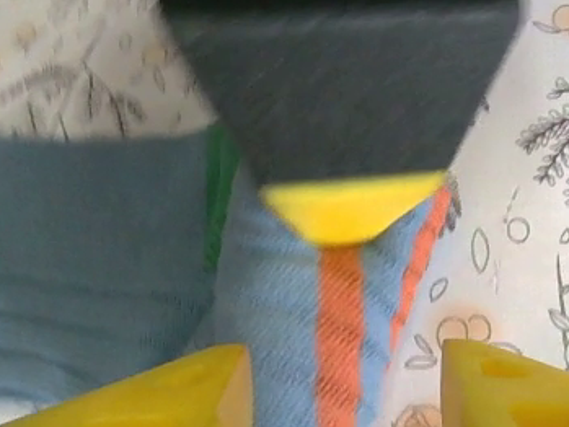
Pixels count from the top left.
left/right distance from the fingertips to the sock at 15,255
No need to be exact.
To be in line with the sock at 15,255, the fingertips should slide 4 inches left.
